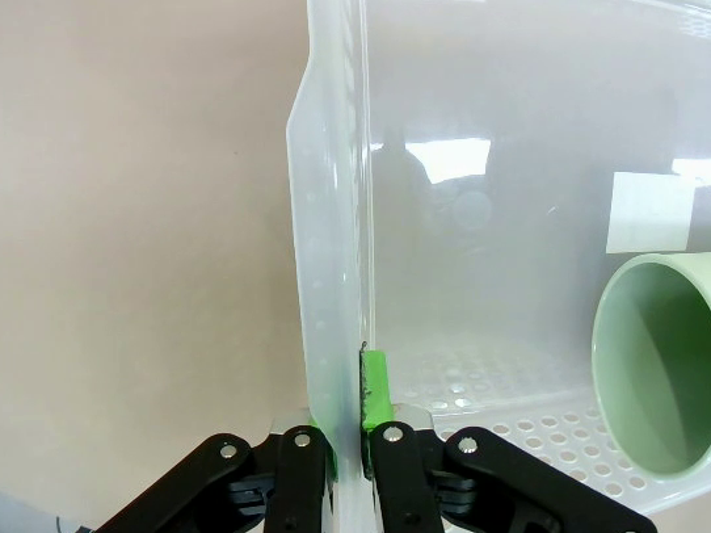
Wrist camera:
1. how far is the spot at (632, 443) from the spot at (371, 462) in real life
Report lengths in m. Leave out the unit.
0.143
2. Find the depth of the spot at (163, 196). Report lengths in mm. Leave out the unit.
219
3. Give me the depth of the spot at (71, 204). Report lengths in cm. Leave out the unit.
22.5
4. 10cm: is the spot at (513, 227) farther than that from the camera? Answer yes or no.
Yes.
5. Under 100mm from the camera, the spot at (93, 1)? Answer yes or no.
No.
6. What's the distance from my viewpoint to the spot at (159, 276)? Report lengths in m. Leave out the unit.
0.234
